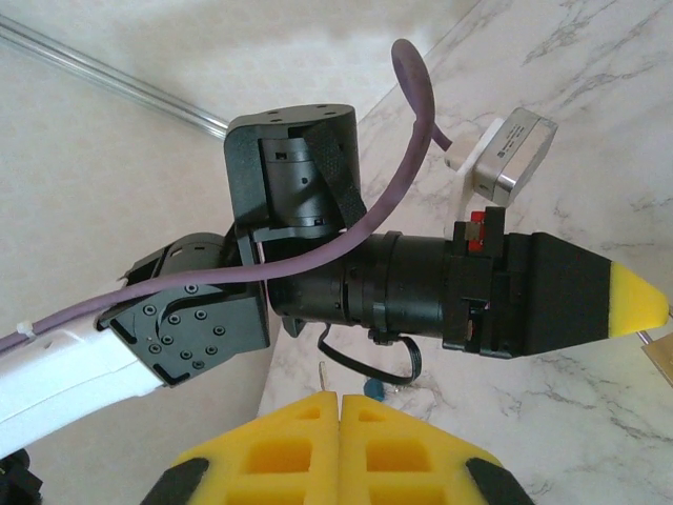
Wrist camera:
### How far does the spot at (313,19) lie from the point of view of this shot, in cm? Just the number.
60.1

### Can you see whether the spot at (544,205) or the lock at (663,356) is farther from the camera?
spot at (544,205)

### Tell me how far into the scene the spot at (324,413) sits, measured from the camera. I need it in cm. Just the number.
8.0

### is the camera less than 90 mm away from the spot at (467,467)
Yes

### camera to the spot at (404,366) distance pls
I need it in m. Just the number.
0.403

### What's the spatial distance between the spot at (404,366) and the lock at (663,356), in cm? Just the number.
24.0

